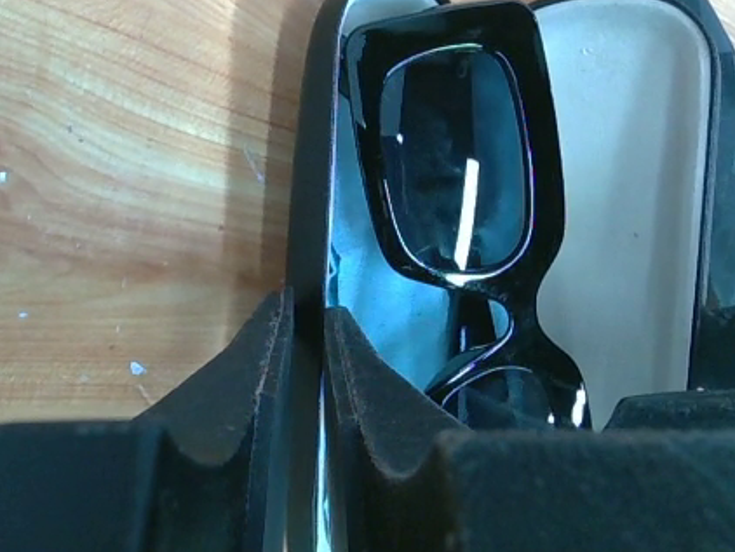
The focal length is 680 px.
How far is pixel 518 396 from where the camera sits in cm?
16.7

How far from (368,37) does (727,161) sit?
0.150 meters

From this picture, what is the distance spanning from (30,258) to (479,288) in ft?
0.321

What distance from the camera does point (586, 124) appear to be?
17.3cm

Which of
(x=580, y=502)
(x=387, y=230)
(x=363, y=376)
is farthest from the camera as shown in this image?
(x=387, y=230)

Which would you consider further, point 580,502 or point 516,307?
point 516,307

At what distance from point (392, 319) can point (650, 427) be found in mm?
70

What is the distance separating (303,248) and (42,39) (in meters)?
0.069

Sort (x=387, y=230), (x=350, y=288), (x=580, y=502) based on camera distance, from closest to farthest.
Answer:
(x=580, y=502), (x=387, y=230), (x=350, y=288)

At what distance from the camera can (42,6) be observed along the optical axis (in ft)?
0.423

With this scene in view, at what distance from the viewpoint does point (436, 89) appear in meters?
0.153

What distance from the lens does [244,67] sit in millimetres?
160

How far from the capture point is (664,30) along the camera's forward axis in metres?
0.162

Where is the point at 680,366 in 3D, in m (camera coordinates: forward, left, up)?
(0.169, -0.074, -0.021)

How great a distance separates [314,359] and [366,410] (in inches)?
2.36

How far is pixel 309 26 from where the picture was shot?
0.556ft

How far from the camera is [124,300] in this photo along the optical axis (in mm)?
149

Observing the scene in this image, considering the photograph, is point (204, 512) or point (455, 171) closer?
point (204, 512)

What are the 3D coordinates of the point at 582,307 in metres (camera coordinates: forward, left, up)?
(0.176, -0.054, -0.008)

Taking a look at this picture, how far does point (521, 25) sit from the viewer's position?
15.2 centimetres

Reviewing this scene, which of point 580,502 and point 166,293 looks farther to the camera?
point 166,293

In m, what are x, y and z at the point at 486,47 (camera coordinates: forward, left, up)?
(0.152, -0.026, 0.051)

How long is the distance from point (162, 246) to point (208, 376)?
0.208 feet
